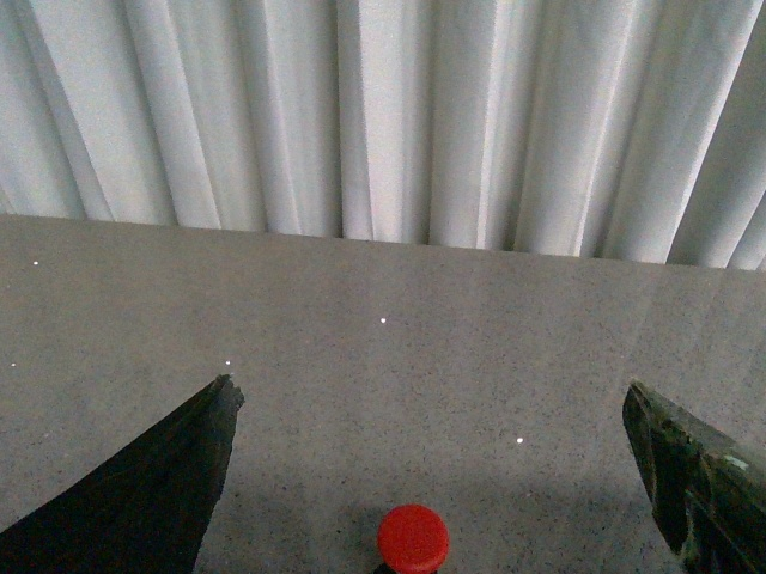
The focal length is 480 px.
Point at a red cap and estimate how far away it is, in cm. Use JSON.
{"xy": [413, 538], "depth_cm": 24.6}
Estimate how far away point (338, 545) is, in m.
0.318
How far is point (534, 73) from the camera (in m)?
0.603
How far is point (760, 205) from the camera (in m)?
0.620
